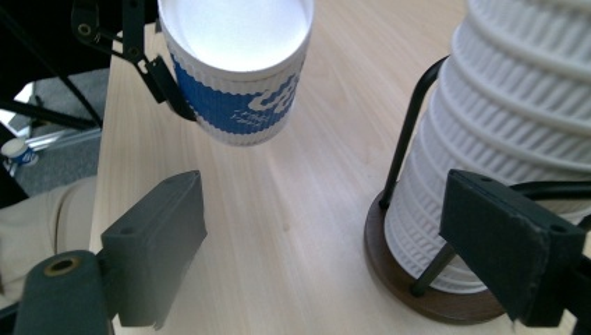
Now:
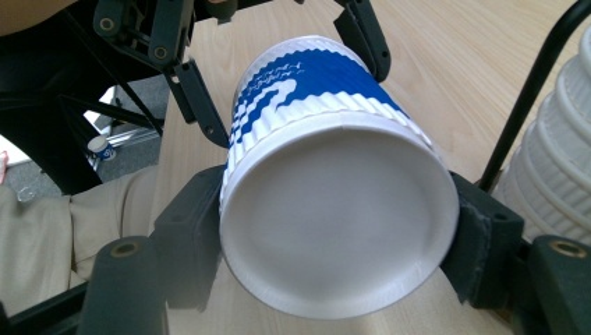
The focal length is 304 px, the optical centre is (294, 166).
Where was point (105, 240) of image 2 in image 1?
[37, 259]
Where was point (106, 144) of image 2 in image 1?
[25, 148]
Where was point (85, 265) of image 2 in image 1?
[14, 287]
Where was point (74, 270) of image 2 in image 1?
[2, 292]
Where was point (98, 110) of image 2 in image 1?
[12, 109]
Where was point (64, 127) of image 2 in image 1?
out of view
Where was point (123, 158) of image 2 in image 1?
[47, 163]
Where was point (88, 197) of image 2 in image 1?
[14, 214]
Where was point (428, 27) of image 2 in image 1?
[352, 48]
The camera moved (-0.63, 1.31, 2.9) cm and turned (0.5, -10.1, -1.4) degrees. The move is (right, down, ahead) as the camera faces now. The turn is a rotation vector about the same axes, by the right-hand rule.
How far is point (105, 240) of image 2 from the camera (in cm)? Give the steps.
Same point in image 1: (37, 259)
Lens distortion: small
Corrected for the turn = (37, 259) rotated by (-0.5, 10.1, 1.4) degrees = (115, 246)
Parallax in x = 115 - 105 = 10 px
Pixels from centre = 115 - 294 = -179 px
Depth = (focal length * move right - pixels from centre * move ahead) / parallax = (304 * (-0.63) - (-179) * 2.9) / 10 = (-191.52 - (-519.1)) / 10 = 327.58 / 10 = 32.8 cm
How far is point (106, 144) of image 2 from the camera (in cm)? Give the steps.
Same point in image 1: (25, 148)
Lens distortion: small
Corrected for the turn = (25, 148) rotated by (-0.5, 10.1, 1.4) degrees = (109, 148)
Parallax in y = 148 - 144 = 4 px, too small to triangulate
Depth: about 143.3 cm
